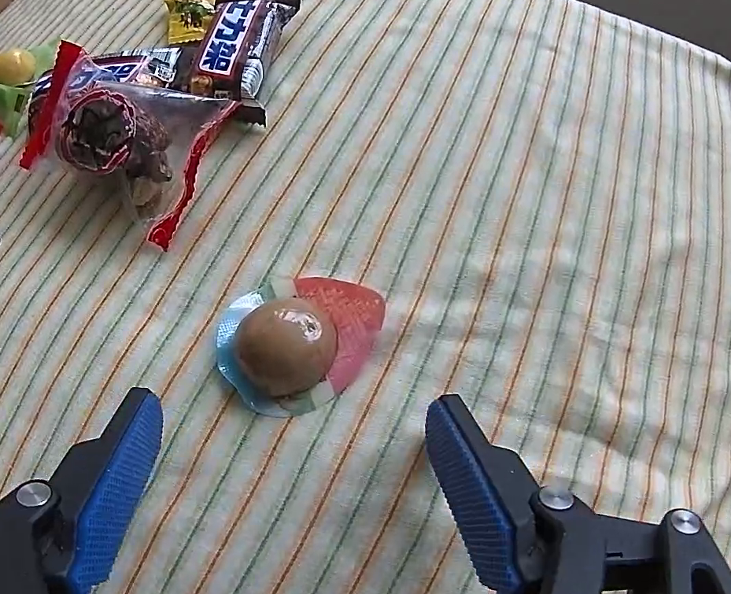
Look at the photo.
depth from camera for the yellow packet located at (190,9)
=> 7.5 in.
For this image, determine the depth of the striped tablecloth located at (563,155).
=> 6.6 in.
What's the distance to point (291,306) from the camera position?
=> 5.2 in.
